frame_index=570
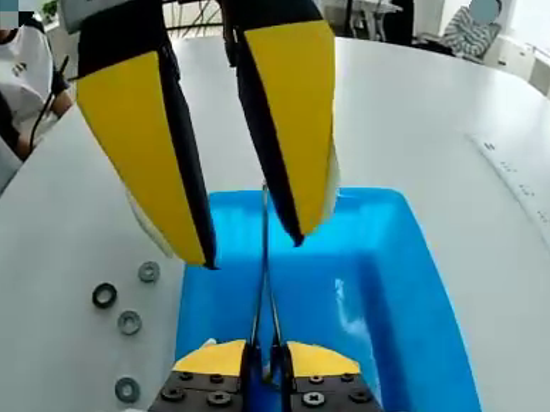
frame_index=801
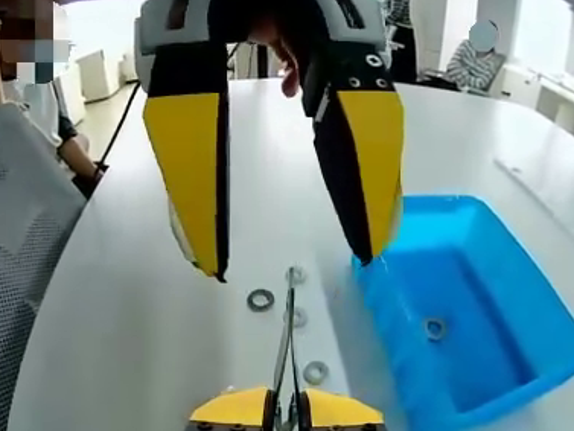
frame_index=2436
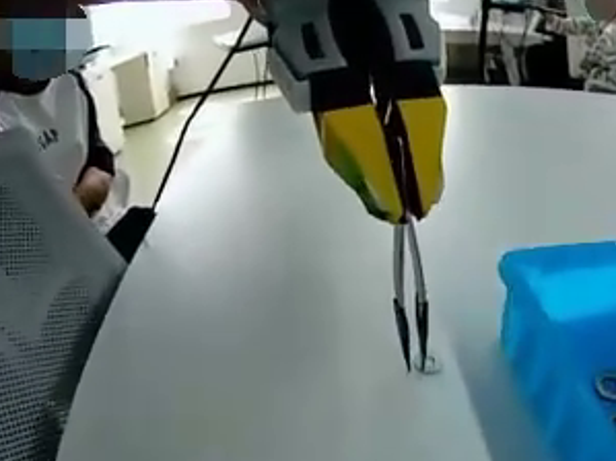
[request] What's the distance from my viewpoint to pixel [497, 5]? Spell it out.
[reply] Sixty-four inches
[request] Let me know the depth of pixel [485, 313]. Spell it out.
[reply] Nine inches
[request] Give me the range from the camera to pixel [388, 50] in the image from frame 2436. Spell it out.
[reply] Seven inches
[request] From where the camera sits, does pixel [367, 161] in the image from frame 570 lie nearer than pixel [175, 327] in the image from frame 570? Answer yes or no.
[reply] No
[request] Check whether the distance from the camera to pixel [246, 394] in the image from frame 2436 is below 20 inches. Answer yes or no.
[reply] Yes
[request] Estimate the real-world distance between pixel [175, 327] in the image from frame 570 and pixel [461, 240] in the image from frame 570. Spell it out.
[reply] Nine inches
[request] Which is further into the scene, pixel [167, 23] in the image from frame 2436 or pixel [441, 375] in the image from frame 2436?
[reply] Pixel [167, 23] in the image from frame 2436
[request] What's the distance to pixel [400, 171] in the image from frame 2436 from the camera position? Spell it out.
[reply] Six inches
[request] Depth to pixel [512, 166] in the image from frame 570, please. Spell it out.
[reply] Twelve inches
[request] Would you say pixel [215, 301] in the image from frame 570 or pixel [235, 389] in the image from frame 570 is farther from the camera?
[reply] Pixel [215, 301] in the image from frame 570
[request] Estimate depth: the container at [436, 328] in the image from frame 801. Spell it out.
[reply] Eight inches
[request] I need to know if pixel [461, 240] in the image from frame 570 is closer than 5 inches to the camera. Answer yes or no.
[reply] No
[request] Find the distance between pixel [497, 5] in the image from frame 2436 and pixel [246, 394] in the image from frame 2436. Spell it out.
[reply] Seventy-seven inches
